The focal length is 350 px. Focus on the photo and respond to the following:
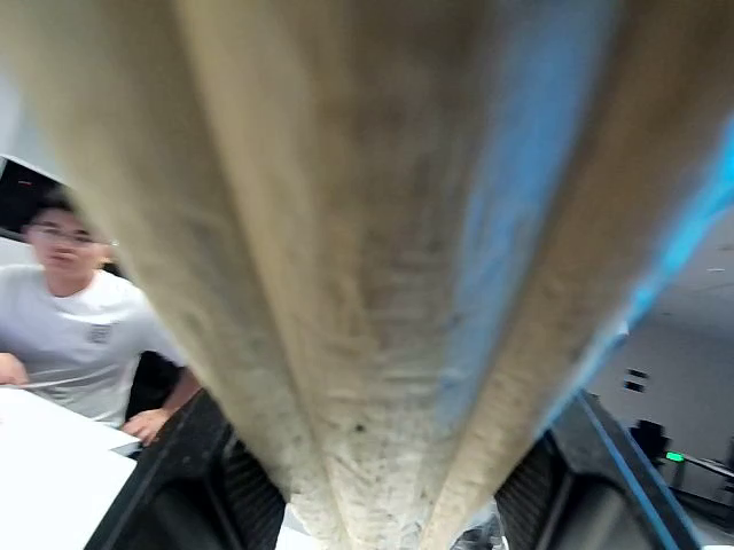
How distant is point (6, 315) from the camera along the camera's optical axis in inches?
37.26

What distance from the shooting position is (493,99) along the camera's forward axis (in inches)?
1.83

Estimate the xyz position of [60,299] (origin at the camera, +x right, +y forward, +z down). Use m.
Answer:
(-0.904, 0.987, 0.005)

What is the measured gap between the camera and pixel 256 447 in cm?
6.0

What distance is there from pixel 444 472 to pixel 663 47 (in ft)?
0.24

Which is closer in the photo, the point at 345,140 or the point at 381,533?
the point at 345,140

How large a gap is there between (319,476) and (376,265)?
0.04 m

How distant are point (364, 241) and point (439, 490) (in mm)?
52

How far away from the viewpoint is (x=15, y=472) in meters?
0.53

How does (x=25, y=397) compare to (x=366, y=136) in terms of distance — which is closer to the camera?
(x=366, y=136)

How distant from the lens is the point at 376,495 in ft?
0.22

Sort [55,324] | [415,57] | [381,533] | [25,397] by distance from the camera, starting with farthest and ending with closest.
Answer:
[55,324] > [25,397] > [381,533] > [415,57]

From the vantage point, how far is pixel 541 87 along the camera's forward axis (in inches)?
1.84

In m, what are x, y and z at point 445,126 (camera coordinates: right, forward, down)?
(0.009, 0.047, -0.023)

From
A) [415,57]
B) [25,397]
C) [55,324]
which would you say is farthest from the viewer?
[55,324]

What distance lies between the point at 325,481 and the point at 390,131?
0.06 m

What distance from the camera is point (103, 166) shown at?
4.9 centimetres

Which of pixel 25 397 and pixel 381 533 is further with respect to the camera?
pixel 25 397

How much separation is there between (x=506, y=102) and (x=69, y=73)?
0.06 meters

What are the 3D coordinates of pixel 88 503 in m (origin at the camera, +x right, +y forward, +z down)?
(-0.439, 0.523, 0.312)

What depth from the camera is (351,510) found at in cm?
7.1

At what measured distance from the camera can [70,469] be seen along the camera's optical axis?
584mm
